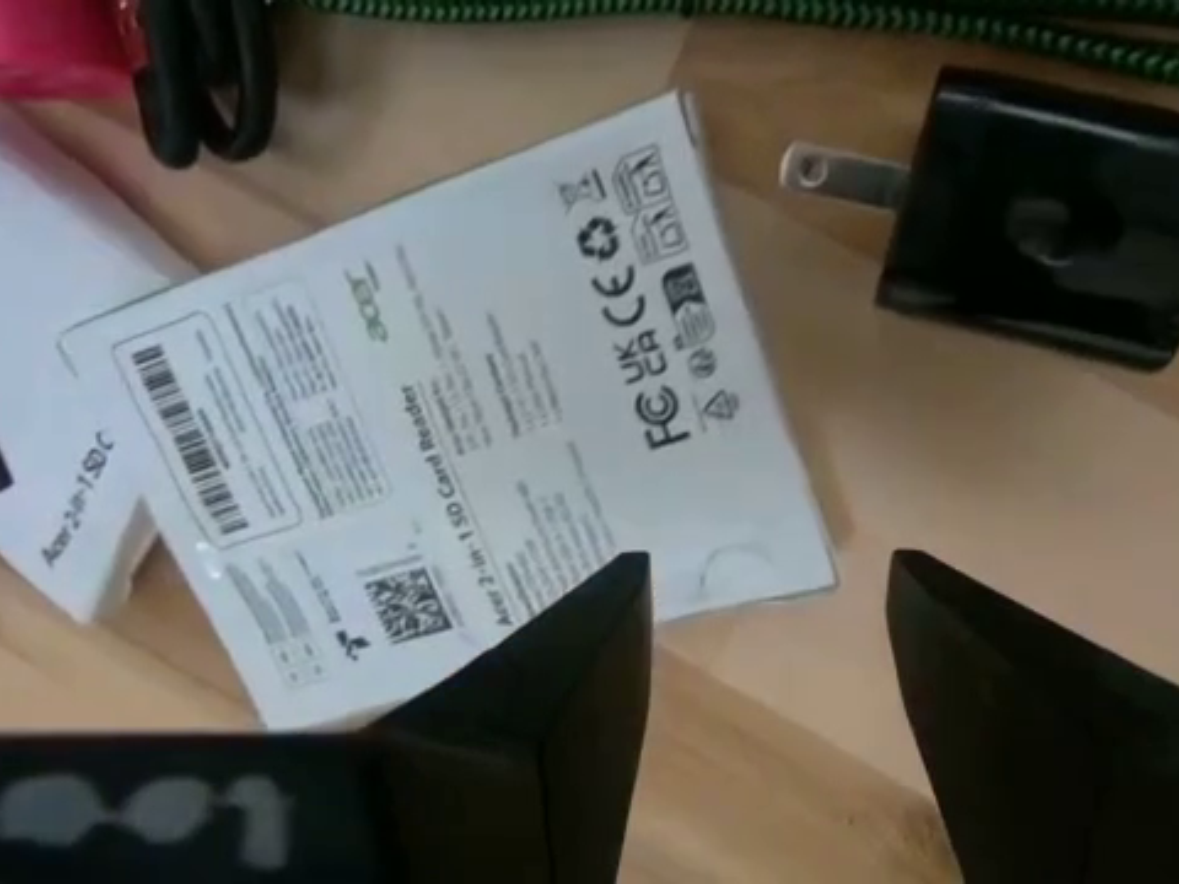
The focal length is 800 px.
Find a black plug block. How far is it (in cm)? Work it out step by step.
Location: (1069, 192)
Endpoints: (978, 327), (1037, 84)
Size in pixels = √((1037 - 978)² + (327 - 84)²) = 250 px
True size ≈ 3.0 cm
Distance = focal length × true size / size in pixels = 800 × 3.0 / 250 = 9.6 cm
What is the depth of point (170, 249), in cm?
16.0
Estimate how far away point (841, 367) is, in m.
0.141
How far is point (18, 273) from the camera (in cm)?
15.6
